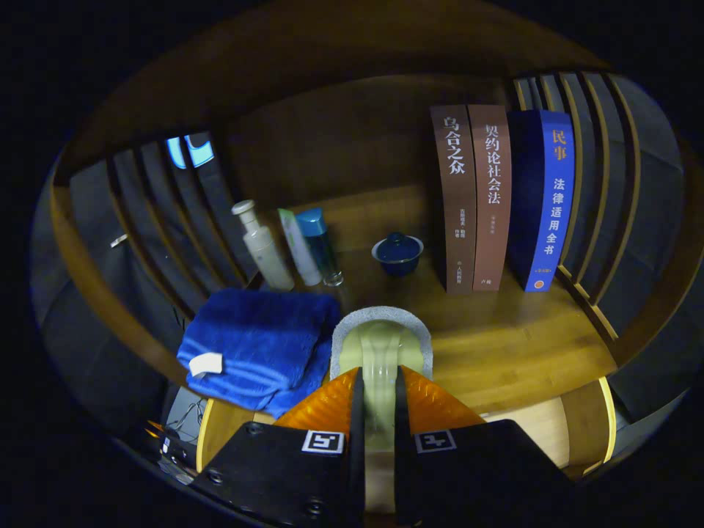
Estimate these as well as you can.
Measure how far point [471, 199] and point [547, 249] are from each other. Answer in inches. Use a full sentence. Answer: The 3D distance between point [471, 199] and point [547, 249] comes to 4.8 inches.
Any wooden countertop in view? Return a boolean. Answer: True
